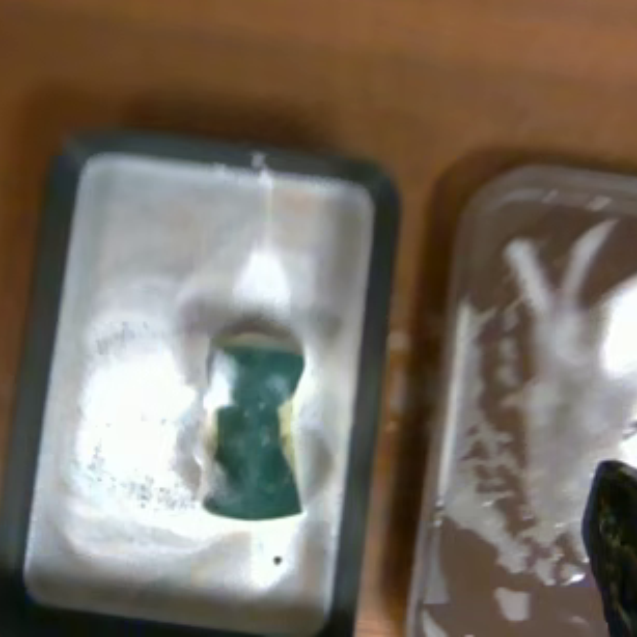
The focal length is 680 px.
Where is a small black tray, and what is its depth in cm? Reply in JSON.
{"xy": [40, 411], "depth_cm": 37.4}
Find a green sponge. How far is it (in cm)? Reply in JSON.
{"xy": [258, 434], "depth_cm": 34.8}
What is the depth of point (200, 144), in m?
0.371
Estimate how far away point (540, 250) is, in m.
0.388
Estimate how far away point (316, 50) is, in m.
0.403
